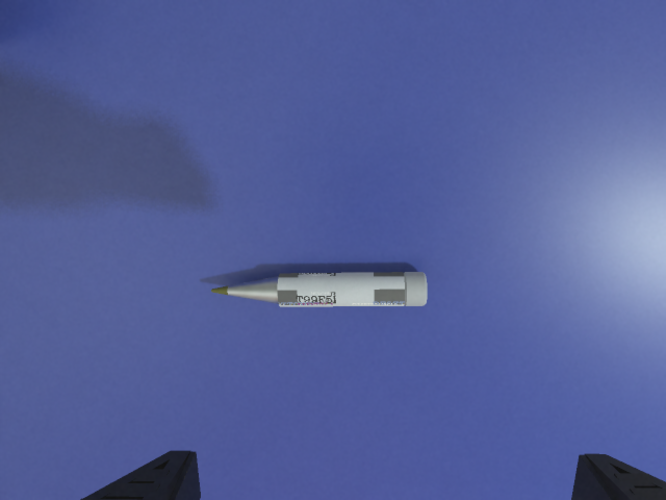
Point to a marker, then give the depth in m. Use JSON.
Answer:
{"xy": [335, 289], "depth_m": 0.224}

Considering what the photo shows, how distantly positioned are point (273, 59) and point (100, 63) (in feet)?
0.268

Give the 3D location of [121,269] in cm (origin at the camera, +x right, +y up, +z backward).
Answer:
(-11.3, -1.0, -24.5)

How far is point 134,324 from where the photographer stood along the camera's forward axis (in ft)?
0.835

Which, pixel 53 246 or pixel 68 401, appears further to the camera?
pixel 68 401

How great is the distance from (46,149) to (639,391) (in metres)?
0.336

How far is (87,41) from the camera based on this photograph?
0.212m

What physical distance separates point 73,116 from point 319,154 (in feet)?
0.398

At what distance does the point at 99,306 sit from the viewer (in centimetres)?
25.2

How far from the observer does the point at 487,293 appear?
23.8 centimetres

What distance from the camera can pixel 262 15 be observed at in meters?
0.204

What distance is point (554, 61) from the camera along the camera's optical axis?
204 mm

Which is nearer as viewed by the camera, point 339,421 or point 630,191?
point 630,191

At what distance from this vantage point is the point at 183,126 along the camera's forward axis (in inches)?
8.69

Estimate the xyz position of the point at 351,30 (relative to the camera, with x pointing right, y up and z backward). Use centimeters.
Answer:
(0.8, 9.8, -20.4)

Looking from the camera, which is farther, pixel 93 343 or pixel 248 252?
pixel 93 343

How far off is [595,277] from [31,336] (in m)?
0.308

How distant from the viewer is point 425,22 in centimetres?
20.2
